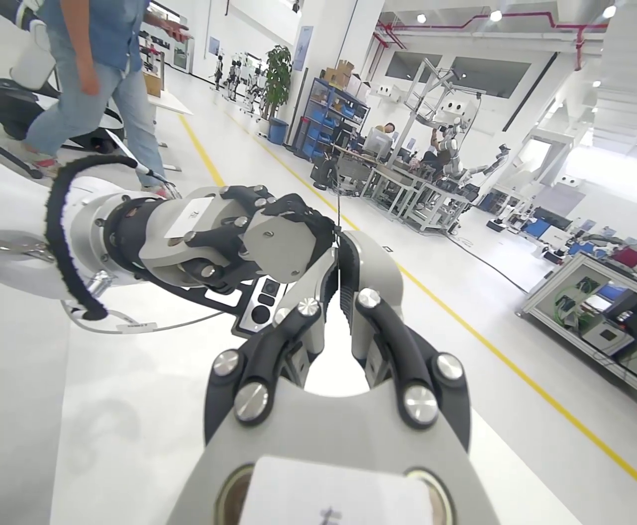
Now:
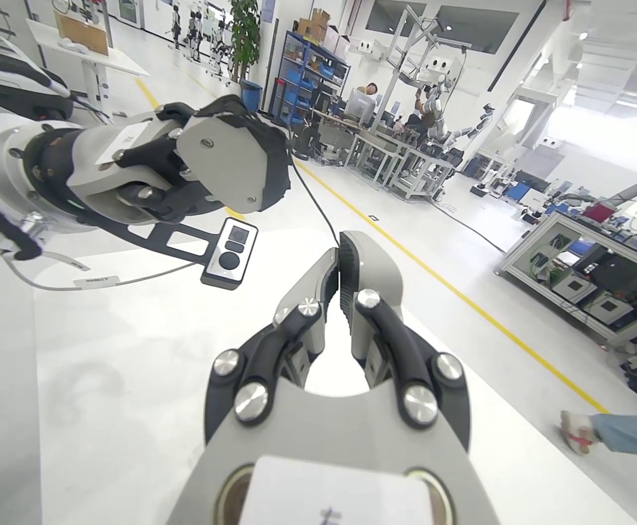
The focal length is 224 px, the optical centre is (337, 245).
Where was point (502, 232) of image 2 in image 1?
[523, 271]
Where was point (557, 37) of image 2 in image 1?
[570, 84]
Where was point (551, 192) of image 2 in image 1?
[573, 231]
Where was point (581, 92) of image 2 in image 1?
[599, 134]
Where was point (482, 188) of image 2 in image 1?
[500, 223]
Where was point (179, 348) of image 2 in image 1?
[197, 389]
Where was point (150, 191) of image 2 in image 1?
[212, 270]
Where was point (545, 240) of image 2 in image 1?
[571, 283]
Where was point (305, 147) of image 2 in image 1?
[324, 178]
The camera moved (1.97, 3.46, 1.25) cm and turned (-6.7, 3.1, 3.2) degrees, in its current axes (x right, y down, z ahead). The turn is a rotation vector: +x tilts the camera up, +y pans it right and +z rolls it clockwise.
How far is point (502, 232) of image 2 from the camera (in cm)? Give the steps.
In image 1: (523, 271)
Lens distortion: small
Corrected for the turn = (523, 271) rotated by (6.7, -3.1, -3.2) degrees = (503, 235)
Shift in y = 235 - 232 = 3 px, too small to triangulate
Depth ≈ 439.0 cm
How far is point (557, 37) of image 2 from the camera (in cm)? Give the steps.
In image 1: (570, 84)
Lens distortion: small
Corrected for the turn = (570, 84) rotated by (6.7, -3.1, -3.2) degrees = (557, 37)
Shift in x = 557 - 557 = 0 px, too small to triangulate
Depth ≈ 457.5 cm
